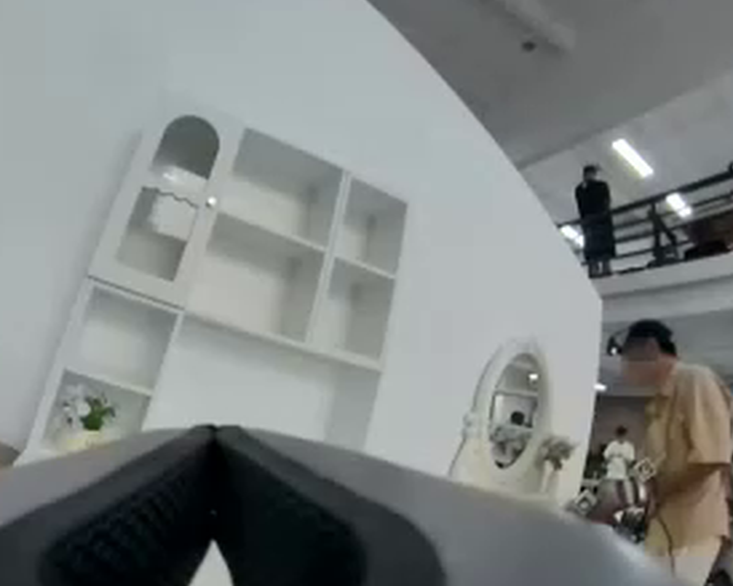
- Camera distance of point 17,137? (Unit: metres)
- Around 0.942 m.
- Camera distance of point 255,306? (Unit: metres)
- Around 1.425 m.
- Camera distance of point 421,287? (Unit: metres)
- Around 1.859 m.
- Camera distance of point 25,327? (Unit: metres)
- Around 0.956 m.
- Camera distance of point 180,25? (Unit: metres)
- Around 1.307 m.
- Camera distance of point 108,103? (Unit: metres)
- Around 1.132 m.
